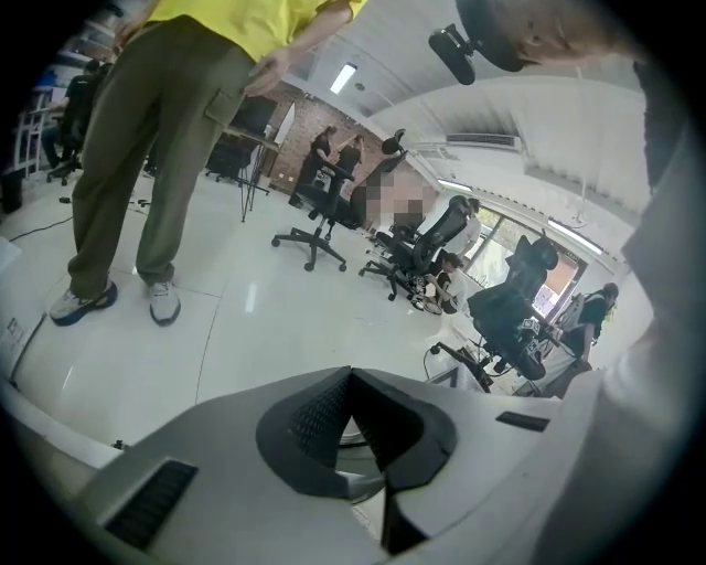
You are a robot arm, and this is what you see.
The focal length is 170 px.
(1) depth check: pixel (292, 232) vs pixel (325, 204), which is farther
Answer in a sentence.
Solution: From the camera's viewpoint, the farther of pixel (292, 232) and pixel (325, 204) is pixel (292, 232).
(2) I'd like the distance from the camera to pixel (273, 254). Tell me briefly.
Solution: Pixel (273, 254) has a depth from the camera of 113 cm.
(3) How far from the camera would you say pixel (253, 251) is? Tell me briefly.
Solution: Judging by eye, pixel (253, 251) is 104 cm from the camera.
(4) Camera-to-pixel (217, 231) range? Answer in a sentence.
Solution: In this image, the depth of pixel (217, 231) is roughly 99 cm.
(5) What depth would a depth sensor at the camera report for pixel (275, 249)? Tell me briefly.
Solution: The range from the camera to pixel (275, 249) is 120 cm.
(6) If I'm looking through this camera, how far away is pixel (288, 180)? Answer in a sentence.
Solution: The distance from the camera to pixel (288, 180) comes out to 345 cm.
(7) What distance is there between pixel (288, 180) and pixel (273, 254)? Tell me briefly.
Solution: Straight-line distance, pixel (288, 180) to pixel (273, 254): 331 cm.
